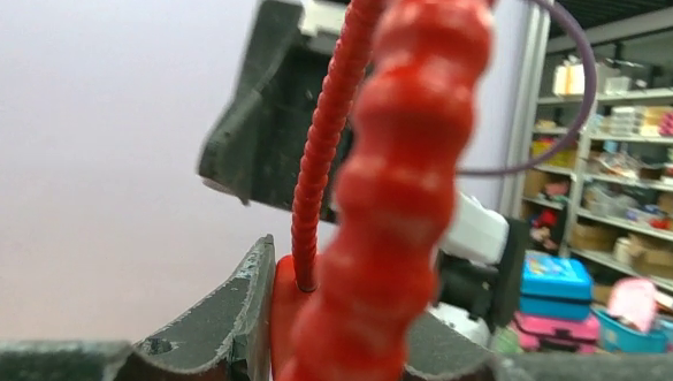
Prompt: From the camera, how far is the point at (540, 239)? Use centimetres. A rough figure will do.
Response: 518 centimetres, roughly.

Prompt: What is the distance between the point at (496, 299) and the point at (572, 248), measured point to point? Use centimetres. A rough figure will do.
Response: Best guess: 480 centimetres.

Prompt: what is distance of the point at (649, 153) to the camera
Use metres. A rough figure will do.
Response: Close to 4.35 metres.

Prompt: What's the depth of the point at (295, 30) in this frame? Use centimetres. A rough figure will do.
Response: 24 centimetres from the camera.

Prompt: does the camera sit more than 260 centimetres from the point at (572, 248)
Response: Yes

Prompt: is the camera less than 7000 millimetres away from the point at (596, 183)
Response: Yes

